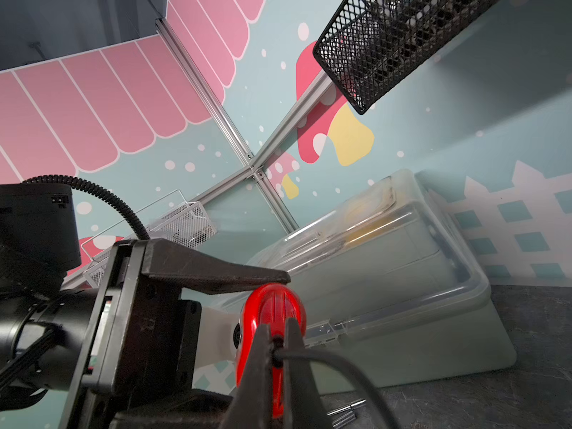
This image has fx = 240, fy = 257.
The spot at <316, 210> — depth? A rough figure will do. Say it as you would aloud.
Seven hundred twelve millimetres.
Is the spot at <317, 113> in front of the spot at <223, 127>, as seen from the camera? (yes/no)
Yes.
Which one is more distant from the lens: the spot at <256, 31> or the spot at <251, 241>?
The spot at <251, 241>.
